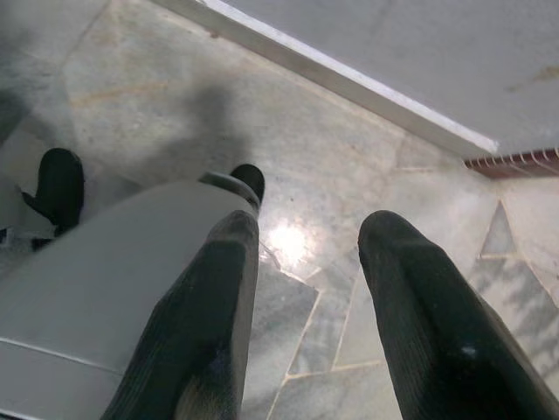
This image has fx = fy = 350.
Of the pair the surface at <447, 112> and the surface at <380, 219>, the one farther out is the surface at <447, 112>.
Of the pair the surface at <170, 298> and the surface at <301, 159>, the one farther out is the surface at <301, 159>.
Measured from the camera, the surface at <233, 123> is 0.615 m away.
